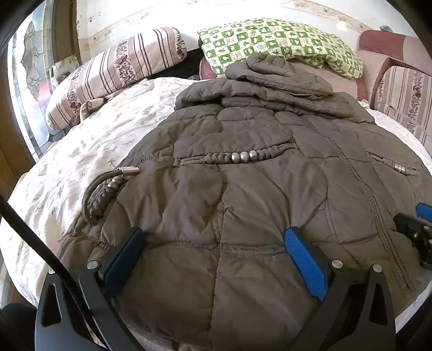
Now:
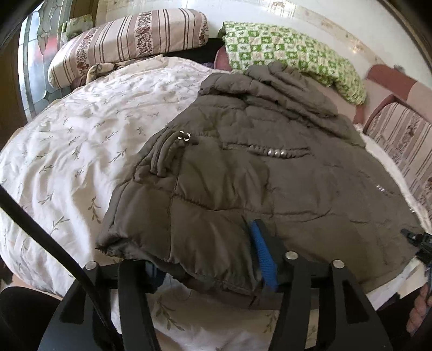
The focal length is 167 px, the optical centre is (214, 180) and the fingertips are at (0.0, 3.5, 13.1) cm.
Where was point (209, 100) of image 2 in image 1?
[177, 114]
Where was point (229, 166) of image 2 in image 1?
[166, 191]
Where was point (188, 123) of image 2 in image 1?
[141, 148]
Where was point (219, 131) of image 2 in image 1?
[175, 146]
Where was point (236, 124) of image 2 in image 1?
[199, 132]
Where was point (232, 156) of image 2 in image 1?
[176, 175]
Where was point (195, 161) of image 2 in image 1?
[123, 198]
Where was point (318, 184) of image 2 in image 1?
[300, 189]
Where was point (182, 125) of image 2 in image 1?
[136, 152]
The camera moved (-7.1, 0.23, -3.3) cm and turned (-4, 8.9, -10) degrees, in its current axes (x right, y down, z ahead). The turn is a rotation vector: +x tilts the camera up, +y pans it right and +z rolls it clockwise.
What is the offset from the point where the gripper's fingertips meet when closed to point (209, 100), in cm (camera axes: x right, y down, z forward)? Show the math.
In image 1: (177, 114)
Lens distortion: small
Corrected for the turn = (177, 114) rotated by (4, -8.9, 10) degrees = (161, 89)
Shift in x = 161 − 209 = -48 px
Pixels from centre = 161 − 214 = -53 px
Depth = (focal length × move right − pixels from centre × move ahead) ÷ shift = (167 × (-7.1) − (-53) × (-3.3)) ÷ (-48) = (-1185.7 − 174.9) ÷ (-48) = -1360.6 ÷ (-48) = 28.3 cm
Right of the camera ≈ -0.9 cm
Down from the camera ≈ -14.7 cm
From the fingertips = (right, down, depth) − fingertips = (-0.9, -14.7, 28.3) − (0.0, 3.5, 13.1) = (-0.9, -18.2, 15.2) cm
Would the fingertips close on that exact spot? no
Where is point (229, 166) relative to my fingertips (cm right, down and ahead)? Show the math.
In image 1: (166, 191)
Lens distortion: small
Corrected for the turn = (166, 191) rotated by (4, -8.9, 10) degrees = (136, 168)
Shift in x = 136 − 229 = -93 px
Pixels from centre = 136 − 214 = -78 px
Depth = (focal length × move right − pixels from centre × move ahead) ÷ shift = (167 × (-7.1) − (-78) × (-3.3)) ÷ (-93) = (-1185.7 − 257.4) ÷ (-93) = -1443.1 ÷ (-93) = 15.5 cm
Right of the camera = (x − centre x) × depth ÷ focal length = (229 − 214) × 15.5 ÷ 167 = 1.4 cm
Down from the camera = (y − centre y) × depth ÷ focal length = (166 − 180) × 15.5 ÷ 167 = -1.3 cm
From the fingertips = (right, down, depth) − fingertips = (1.4, -1.3, 15.5) − (0.0, 3.5, 13.1) = (1.4, -4.8, 2.4) cm
Would the fingertips close on that exact spot? no
